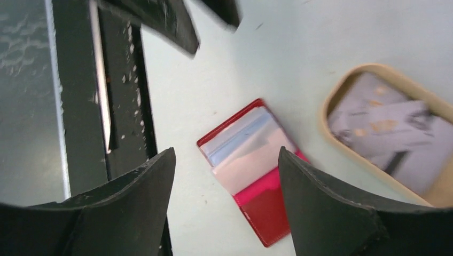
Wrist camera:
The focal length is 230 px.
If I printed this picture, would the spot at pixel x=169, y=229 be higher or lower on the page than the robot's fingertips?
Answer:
Lower
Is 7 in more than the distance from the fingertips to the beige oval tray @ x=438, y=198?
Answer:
No
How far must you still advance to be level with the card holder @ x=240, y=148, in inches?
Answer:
3.1 in
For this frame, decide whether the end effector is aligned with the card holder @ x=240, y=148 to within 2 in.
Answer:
No
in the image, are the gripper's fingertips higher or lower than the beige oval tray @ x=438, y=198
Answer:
Higher
